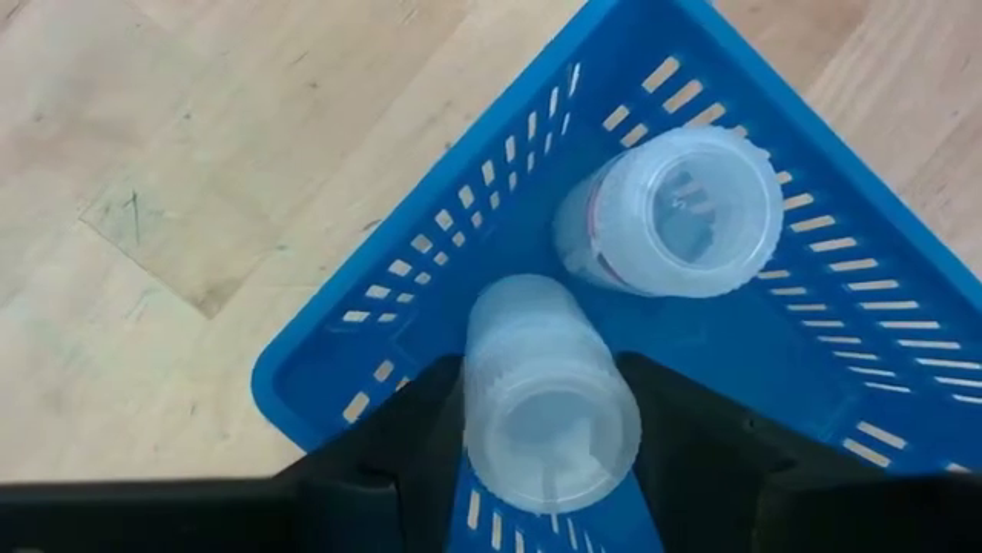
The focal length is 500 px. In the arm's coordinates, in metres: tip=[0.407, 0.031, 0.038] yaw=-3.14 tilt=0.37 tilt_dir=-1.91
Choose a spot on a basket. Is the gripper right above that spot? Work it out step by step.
Basket: at (847, 332)
Spot straight below the gripper: (541, 368)
Error right in the image ≈ 0.090 m
Error up in the image ≈ 0.004 m
Image right, in the arm's axes = (cos(yaw), sin(yaw)) = (cos(-3.14), sin(-3.14)) = (-1.000, -0.002)
Image up, in the arm's axes = (-sin(yaw), cos(yaw)) = (0.002, -1.000)
Move = error right * image right + error up * image up = 0.090 * (-1.000, -0.002) + 0.004 * (0.002, -1.000) = (-0.090, -0.004) m
Goal = tip + move = (0.407, 0.031) + (-0.090, -0.004) = (0.317, 0.027) m
Length of the move = sqrt((-0.090)^2 + (-0.004)^2) = 0.090 m
Lined up (within 0.02 m)? 0.090 >= 0.02, so no
